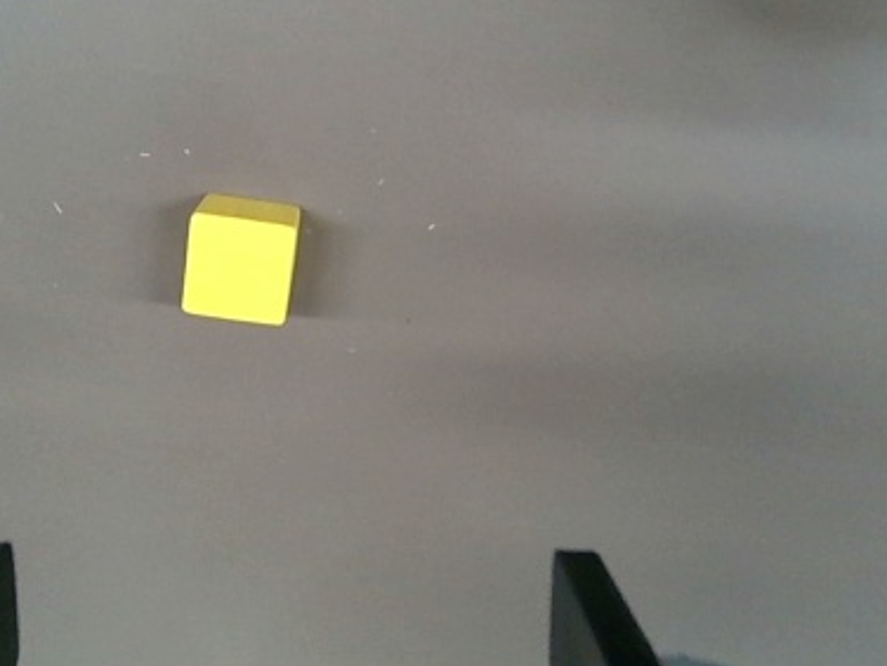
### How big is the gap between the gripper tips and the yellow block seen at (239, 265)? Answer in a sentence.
The gap between the jaw tips and the yellow block seen at (239, 265) is about 27.1 cm.

